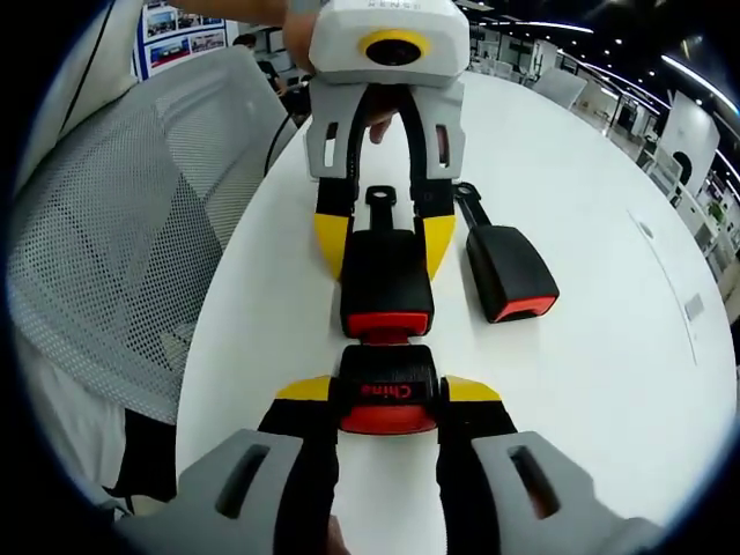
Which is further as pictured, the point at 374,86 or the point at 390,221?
the point at 390,221

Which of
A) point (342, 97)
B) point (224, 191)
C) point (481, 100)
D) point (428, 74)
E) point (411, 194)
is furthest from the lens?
point (481, 100)

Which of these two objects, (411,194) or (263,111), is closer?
(411,194)

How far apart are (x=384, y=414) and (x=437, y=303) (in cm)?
8.9

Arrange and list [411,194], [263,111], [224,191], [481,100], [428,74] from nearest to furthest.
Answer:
[428,74], [411,194], [224,191], [263,111], [481,100]

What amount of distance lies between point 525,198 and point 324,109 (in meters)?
0.26

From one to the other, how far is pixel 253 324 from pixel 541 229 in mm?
290

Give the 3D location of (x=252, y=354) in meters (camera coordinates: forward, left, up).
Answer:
(0.140, 0.081, -0.052)

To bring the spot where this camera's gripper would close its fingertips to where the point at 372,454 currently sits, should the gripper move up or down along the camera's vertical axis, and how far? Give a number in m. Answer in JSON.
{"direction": "down", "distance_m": 0.036}

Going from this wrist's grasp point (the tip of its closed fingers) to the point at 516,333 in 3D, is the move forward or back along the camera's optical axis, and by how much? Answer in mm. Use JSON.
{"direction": "forward", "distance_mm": 26}

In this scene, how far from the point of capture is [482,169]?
28.8 centimetres

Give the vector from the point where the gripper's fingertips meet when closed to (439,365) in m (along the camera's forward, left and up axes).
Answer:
(0.014, -0.035, 0.006)

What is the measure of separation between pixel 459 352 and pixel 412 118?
0.487 feet

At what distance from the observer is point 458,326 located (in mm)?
156

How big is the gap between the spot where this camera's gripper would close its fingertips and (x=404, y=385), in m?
0.02

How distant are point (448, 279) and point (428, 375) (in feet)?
0.28

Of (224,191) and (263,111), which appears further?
(263,111)

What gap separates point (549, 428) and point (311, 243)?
0.23 m

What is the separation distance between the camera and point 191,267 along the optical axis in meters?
0.17

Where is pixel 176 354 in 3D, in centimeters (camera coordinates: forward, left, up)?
(14.0, 16.1, -6.3)

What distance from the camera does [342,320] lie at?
0.13 m

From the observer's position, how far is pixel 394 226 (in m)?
0.21

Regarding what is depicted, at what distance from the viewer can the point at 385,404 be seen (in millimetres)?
102

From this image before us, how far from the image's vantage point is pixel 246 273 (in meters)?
0.18

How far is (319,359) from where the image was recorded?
0.462 ft

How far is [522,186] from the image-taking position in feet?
0.90

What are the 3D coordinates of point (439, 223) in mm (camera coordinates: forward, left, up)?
(149, -40, 33)
